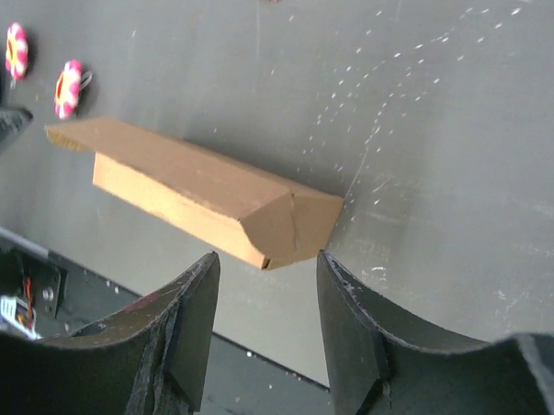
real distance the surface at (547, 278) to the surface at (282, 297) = 19.3 cm
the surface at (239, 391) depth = 33.3 cm
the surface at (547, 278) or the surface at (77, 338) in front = the surface at (77, 338)
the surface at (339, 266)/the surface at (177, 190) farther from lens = the surface at (177, 190)
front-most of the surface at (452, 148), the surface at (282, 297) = the surface at (452, 148)
